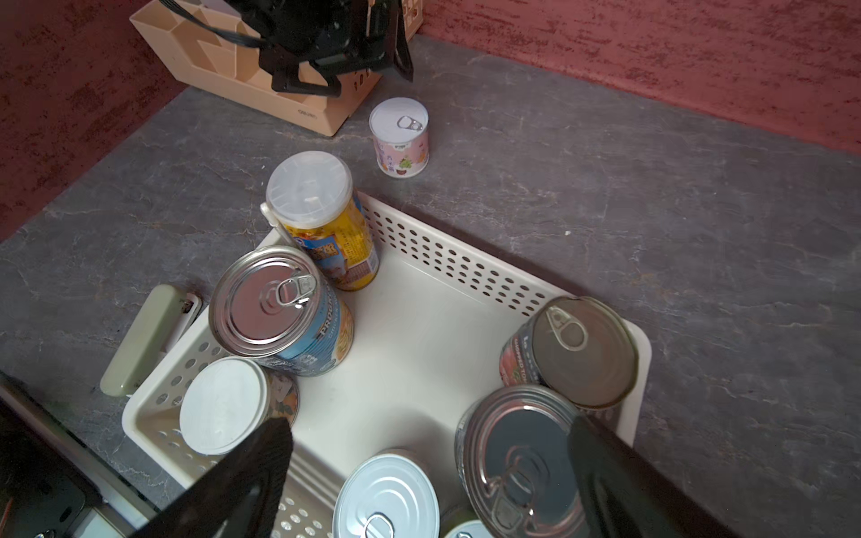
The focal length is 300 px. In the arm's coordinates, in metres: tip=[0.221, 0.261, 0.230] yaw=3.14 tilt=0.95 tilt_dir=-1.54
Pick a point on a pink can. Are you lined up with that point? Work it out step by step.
Pink can: pixel (399, 116)
Spot straight below the gripper: (438, 435)
Gap right in the image: about -0.045 m
Gap up in the image: about 0.338 m
Image right, in the arm's axes = (cos(yaw), sin(yaw)) = (cos(3.14), sin(3.14)) = (-1.000, 0.002)
Image up, in the arm's axes = (-sin(yaw), cos(yaw)) = (-0.002, -1.000)
Move = gap right * image right + gap up * image up = -0.045 * (-1.000, 0.002) + 0.338 * (-0.002, -1.000) = (0.044, -0.338) m
Goal = tip + move = (0.221, 0.261) + (0.044, -0.338) = (0.265, -0.077) m
Length of the move = sqrt(0.044^2 + (-0.338)^2) = 0.341 m
Lined up (within 0.02 m)? 0.341 >= 0.02, so no
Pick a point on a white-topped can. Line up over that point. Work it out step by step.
White-topped can: pixel (387, 505)
Spot straight below the gripper: (438, 435)
Gap right in the image: about -0.036 m
Gap up in the image: about -0.041 m
Image right, in the arm's axes = (cos(yaw), sin(yaw)) = (cos(3.14), sin(3.14)) = (-1.000, 0.002)
Image up, in the arm's axes = (-sin(yaw), cos(yaw)) = (-0.002, -1.000)
Move = gap right * image right + gap up * image up = -0.036 * (-1.000, 0.002) + (-0.041) * (-0.002, -1.000) = (0.036, 0.041) m
Goal = tip + move = (0.221, 0.261) + (0.036, 0.041) = (0.257, 0.302) m
Length of the move = sqrt(0.036^2 + 0.041^2) = 0.055 m
Lined up before the move (within 0.02 m)? 0.055 >= 0.02, so no
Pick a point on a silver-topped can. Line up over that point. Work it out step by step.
Silver-topped can: pixel (279, 316)
Spot straight below the gripper: (438, 435)
Gap right in the image: about -0.118 m
Gap up in the image: about 0.074 m
Image right, in the arm's axes = (cos(yaw), sin(yaw)) = (cos(3.14), sin(3.14)) = (-1.000, 0.002)
Image up, in the arm's axes = (-sin(yaw), cos(yaw)) = (-0.002, -1.000)
Move = gap right * image right + gap up * image up = -0.118 * (-1.000, 0.002) + 0.074 * (-0.002, -1.000) = (0.118, -0.074) m
Goal = tip + move = (0.221, 0.261) + (0.118, -0.074) = (0.339, 0.187) m
Length of the move = sqrt(0.118^2 + (-0.074)^2) = 0.139 m
Lined up before the move (within 0.02 m)? 0.139 >= 0.02, so no
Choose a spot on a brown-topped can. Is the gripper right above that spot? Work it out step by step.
Brown-topped can: pixel (572, 350)
Spot straight below the gripper: (438, 435)
Gap right in the image: about 0.098 m
Gap up in the image: about 0.051 m
Image right, in the arm's axes = (cos(yaw), sin(yaw)) = (cos(3.14), sin(3.14)) = (-1.000, 0.002)
Image up, in the arm's axes = (-sin(yaw), cos(yaw)) = (-0.002, -1.000)
Move = gap right * image right + gap up * image up = 0.098 * (-1.000, 0.002) + 0.051 * (-0.002, -1.000) = (-0.098, -0.051) m
Goal = tip + move = (0.221, 0.261) + (-0.098, -0.051) = (0.123, 0.210) m
Length of the move = sqrt((-0.098)^2 + (-0.051)^2) = 0.110 m
Lined up (within 0.02 m)? 0.110 >= 0.02, so no
